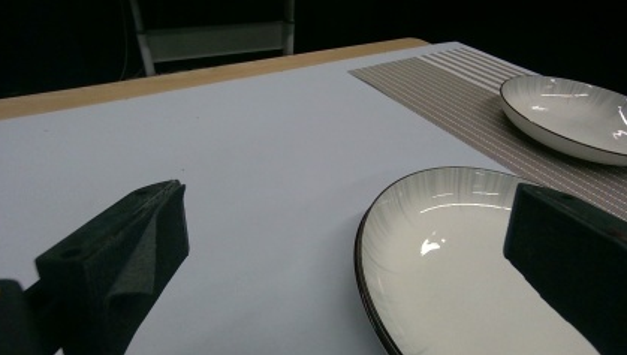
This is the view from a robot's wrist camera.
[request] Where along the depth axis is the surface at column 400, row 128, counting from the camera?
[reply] 14.4 in
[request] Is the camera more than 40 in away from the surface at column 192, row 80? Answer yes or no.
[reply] No
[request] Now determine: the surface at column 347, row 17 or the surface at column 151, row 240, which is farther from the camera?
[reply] The surface at column 347, row 17
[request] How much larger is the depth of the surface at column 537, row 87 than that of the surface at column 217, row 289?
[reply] 9.5 in
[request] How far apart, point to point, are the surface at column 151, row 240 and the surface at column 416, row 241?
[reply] 7.2 in
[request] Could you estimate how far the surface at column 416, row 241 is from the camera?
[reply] 8.6 in
